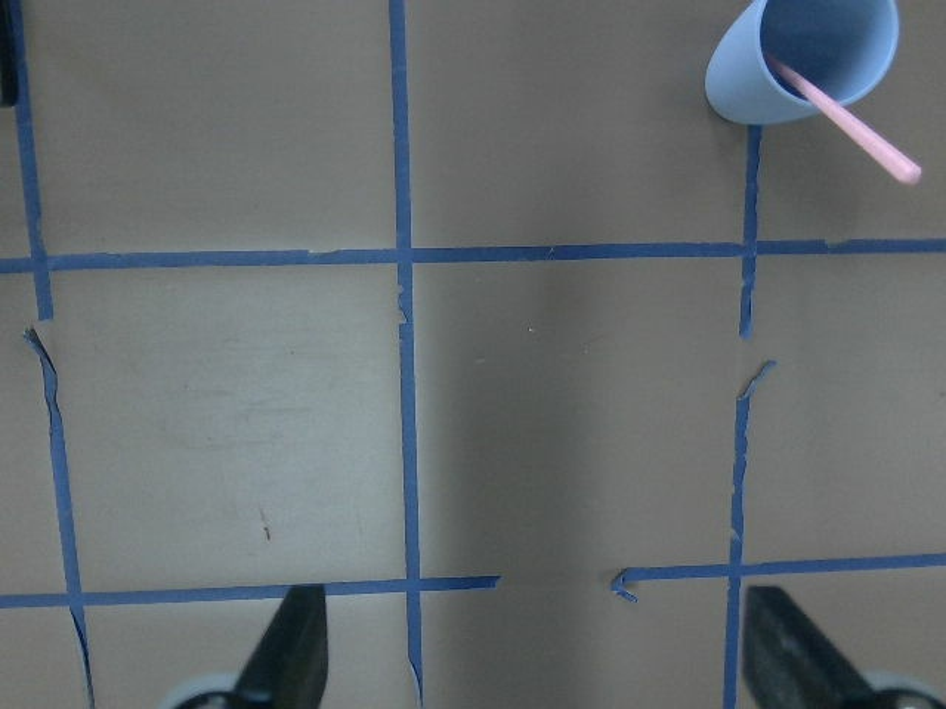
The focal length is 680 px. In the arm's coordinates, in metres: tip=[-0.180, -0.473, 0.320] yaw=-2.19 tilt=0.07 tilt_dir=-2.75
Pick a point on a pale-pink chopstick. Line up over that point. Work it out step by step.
Pale-pink chopstick: pixel (905, 170)
Going straight down, the gripper lands at: (469, 374)
Error right in the image ≈ 0.183 m
Error up in the image ≈ 0.118 m
Image right, in the arm's axes = (cos(yaw), sin(yaw)) = (cos(-2.19), sin(-2.19)) = (-0.580, -0.814)
Image up, in the arm's axes = (-sin(yaw), cos(yaw)) = (0.814, -0.580)
Move = error right × image right + error up × image up = 0.183 × (-0.580, -0.814) + 0.118 × (0.814, -0.580) = (-0.010, -0.217) m
Target = tip + move = (-0.180, -0.473) + (-0.010, -0.217) = (-0.190, -0.690) m
Distance to move = √((-0.010)² + (-0.217)²) = 0.217 m
Lined up before the move (within 0.02 m)? 0.217 ≥ 0.02, so no
